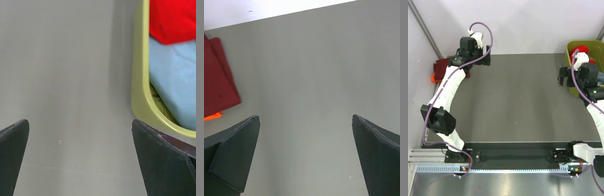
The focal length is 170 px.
In a straight line, how far is the red shirt near [182, 13] from the fingertips in cm? Answer in a sentence.
The separation between the fingertips and the red shirt near [182, 13] measures 33.7 cm.
